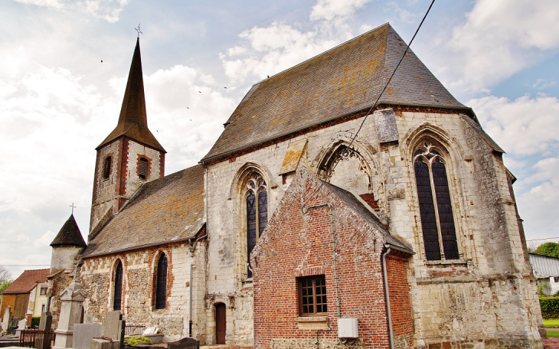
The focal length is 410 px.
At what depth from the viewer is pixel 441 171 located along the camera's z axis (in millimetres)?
14336

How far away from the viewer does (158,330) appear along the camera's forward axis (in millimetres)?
18016

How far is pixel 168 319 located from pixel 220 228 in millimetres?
4543

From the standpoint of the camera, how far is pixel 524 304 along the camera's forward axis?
11.9 metres

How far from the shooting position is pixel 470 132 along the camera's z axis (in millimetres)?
14211

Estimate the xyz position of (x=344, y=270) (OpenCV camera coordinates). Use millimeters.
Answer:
(1634, 2427, 10367)

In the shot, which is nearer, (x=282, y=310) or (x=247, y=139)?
(x=282, y=310)

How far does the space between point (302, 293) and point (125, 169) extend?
20.7 metres

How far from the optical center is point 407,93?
584 inches

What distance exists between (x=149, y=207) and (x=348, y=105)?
14159mm

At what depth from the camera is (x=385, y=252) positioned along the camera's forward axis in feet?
33.2

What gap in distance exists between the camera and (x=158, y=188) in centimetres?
2625

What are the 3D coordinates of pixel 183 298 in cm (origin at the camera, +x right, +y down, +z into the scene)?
(-413, 531, 1764)

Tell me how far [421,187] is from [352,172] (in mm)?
2417

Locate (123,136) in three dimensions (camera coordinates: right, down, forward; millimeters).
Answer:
(-10855, -2640, 28594)

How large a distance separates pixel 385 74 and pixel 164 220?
13.1m

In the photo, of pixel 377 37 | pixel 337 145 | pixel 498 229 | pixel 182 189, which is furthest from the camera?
pixel 182 189

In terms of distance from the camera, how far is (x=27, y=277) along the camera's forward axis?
46719 millimetres

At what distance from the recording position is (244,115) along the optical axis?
21125mm

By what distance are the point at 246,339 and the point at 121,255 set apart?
9.51 meters

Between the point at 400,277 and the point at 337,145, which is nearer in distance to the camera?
the point at 400,277

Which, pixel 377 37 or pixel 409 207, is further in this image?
pixel 377 37

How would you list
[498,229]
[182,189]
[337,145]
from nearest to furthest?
[498,229] < [337,145] < [182,189]
